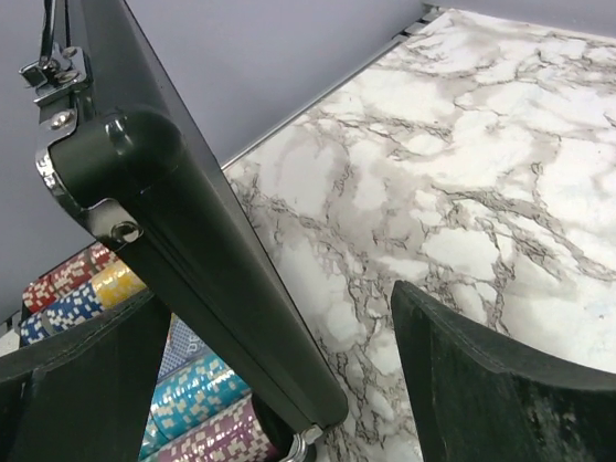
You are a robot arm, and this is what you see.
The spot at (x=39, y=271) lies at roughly 50.5 cm from the camera.
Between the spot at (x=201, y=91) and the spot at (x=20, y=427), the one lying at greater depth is the spot at (x=201, y=91).
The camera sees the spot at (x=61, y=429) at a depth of 7.6 cm.
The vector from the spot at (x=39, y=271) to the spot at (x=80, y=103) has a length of 48.5 cm.
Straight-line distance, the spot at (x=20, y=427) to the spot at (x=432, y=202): 33.6 cm.
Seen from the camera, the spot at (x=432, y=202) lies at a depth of 36.2 cm.
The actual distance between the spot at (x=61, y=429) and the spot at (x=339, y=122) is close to 43.5 cm.
